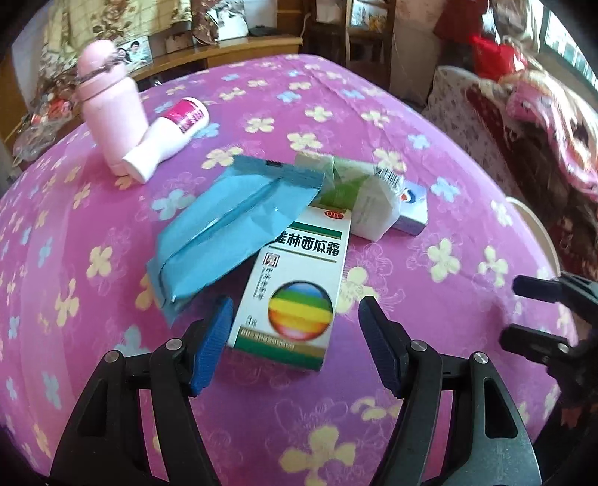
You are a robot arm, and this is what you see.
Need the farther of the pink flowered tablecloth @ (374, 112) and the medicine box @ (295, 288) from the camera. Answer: the pink flowered tablecloth
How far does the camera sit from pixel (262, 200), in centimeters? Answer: around 12.9cm
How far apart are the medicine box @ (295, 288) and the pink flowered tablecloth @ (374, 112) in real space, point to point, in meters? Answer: around 0.302m
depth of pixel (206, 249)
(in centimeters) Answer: around 11.5cm
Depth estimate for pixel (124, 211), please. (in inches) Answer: around 7.2in
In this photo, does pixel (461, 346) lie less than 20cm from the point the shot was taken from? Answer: yes
